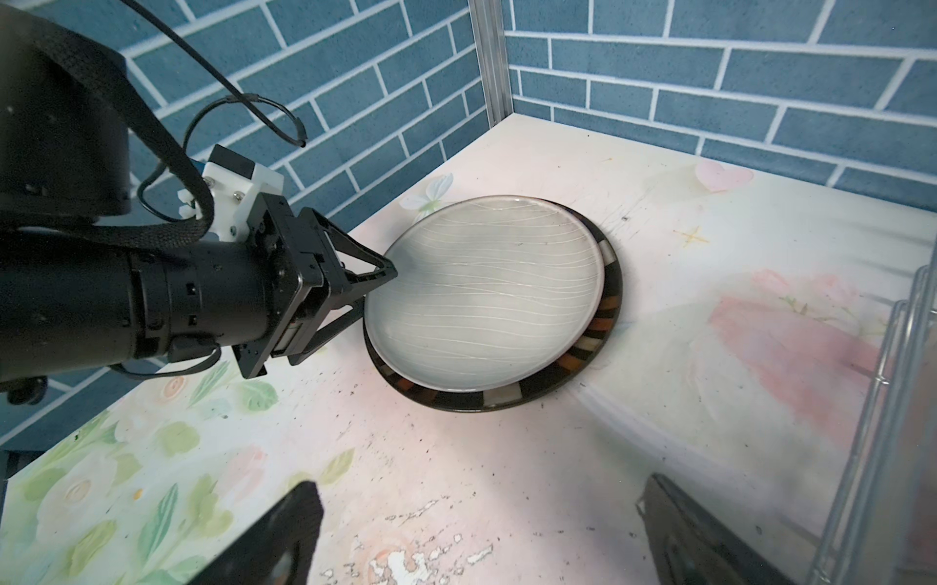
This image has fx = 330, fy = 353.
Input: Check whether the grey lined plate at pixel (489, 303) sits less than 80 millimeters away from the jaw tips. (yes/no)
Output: no
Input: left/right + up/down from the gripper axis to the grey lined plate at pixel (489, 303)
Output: 14 millimeters right; 35 millimeters down
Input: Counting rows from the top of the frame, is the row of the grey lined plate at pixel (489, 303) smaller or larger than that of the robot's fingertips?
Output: smaller
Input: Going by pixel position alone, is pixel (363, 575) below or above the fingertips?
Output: below
